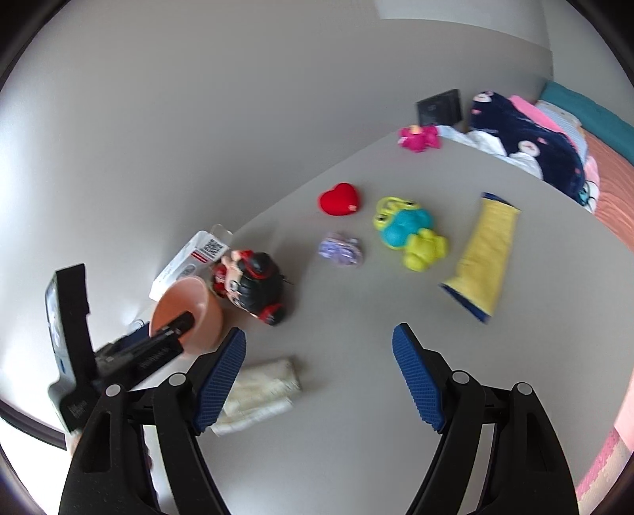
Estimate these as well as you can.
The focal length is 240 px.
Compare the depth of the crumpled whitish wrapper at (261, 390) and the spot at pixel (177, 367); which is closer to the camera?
The crumpled whitish wrapper at (261, 390) is nearer.
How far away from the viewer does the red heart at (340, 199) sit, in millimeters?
Looks like 270 millimeters.
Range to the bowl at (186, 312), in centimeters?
Somewhere near 21.9 centimeters.
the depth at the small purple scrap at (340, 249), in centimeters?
Maybe 23.3 centimeters.
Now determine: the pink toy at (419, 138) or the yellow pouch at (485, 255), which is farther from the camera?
the pink toy
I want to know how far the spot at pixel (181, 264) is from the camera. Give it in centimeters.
The spot at pixel (181, 264) sits about 24.4 centimeters away.
